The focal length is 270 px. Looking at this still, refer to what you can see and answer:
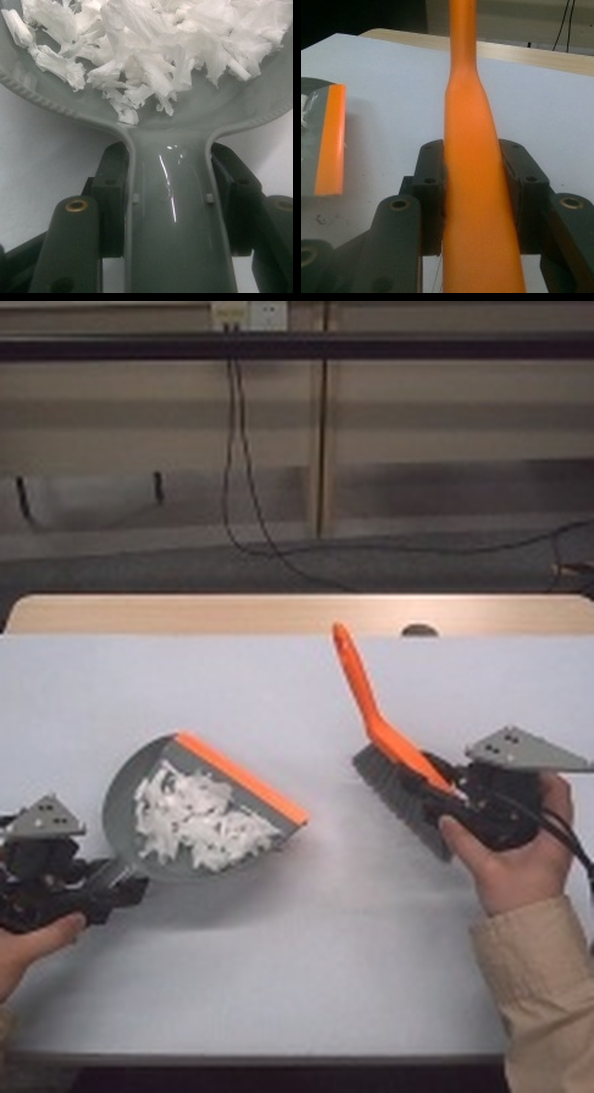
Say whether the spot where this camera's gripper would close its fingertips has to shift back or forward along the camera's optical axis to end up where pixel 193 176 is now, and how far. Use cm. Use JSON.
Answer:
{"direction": "back", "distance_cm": 2.7}

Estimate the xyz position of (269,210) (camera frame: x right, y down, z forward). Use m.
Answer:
(0.031, 0.016, 0.068)

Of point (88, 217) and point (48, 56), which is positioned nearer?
point (88, 217)

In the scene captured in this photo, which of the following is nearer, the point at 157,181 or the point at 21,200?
the point at 157,181

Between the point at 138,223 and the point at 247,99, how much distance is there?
0.304ft

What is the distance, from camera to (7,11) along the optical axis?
0.387 ft

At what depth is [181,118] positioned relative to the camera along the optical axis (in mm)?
129

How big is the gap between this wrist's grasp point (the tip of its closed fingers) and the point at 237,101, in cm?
5.6

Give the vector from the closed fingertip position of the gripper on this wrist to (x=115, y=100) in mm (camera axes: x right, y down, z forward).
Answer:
(-22, -29, 11)

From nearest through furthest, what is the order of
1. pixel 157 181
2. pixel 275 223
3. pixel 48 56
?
pixel 275 223, pixel 157 181, pixel 48 56

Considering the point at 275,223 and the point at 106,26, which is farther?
the point at 106,26

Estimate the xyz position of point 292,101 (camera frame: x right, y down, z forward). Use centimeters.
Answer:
(5.9, -1.8, 10.8)

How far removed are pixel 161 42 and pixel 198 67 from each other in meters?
0.025

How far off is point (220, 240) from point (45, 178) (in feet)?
0.316

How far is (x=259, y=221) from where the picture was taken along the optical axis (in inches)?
2.75

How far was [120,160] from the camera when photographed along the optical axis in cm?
8.8

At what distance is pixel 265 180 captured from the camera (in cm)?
16.2

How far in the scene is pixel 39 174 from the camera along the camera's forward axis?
13.7cm

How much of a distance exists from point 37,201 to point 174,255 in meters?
0.085

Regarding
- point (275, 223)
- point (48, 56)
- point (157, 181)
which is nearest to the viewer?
point (275, 223)

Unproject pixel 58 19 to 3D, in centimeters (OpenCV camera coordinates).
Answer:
(-4.4, -6.3, 12.9)

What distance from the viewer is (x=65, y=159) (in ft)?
0.469

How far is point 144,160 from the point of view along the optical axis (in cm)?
9.1

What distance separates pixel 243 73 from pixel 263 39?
1.01 inches

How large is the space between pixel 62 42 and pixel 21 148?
0.060 m

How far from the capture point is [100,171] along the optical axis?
8.2 centimetres

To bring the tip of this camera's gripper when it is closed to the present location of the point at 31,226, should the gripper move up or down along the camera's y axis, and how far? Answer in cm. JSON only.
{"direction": "down", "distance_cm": 3.0}
